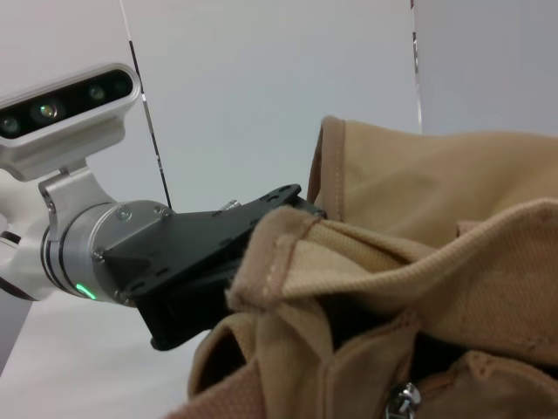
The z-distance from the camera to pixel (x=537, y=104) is 59 cm.
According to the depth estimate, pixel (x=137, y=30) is 68 cm from the camera.
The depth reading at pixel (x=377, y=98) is 79 cm.
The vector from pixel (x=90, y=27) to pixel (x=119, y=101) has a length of 46 cm.
